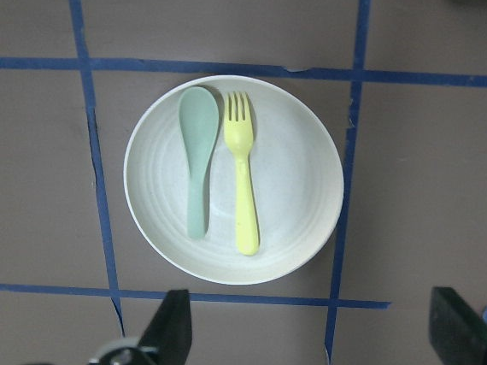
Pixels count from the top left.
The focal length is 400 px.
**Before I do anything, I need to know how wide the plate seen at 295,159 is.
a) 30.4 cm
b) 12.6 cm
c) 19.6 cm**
c

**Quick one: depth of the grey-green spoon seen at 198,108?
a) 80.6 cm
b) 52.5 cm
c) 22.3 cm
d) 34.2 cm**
d

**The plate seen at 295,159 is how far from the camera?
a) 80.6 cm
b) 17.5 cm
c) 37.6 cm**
c

